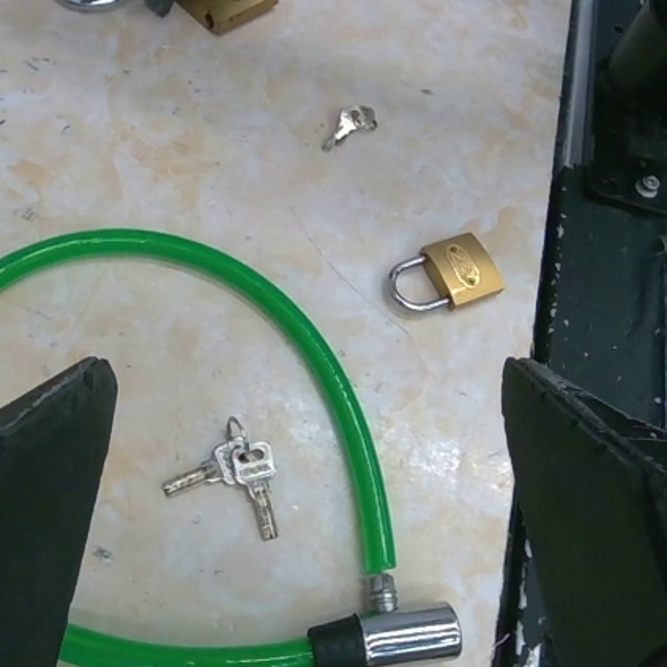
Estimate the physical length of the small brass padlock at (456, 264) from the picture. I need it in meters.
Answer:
Probably 0.056 meters.
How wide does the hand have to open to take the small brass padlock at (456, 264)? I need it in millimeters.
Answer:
That'd be about 35 millimeters.
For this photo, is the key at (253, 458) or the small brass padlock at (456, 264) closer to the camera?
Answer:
Looks like the key.
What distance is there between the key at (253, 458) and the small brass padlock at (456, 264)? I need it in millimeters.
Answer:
Looks like 144 millimeters.
